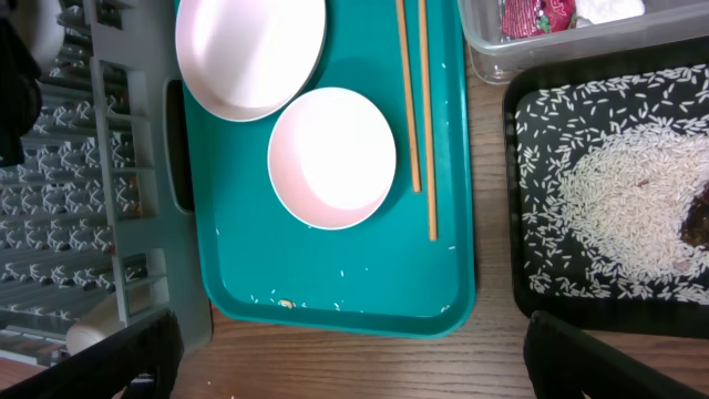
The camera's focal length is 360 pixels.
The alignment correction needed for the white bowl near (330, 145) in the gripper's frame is 22 millimetres left and 27 millimetres down.
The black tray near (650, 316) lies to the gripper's right.
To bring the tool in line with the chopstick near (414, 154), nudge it right.
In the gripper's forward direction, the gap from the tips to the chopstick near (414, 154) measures 235 millimetres.
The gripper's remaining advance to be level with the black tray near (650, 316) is 132 millimetres.
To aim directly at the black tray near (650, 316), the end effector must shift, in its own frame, down.
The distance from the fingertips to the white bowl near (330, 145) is 266 millimetres.
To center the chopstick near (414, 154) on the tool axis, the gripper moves 55 millimetres right and 26 millimetres down.
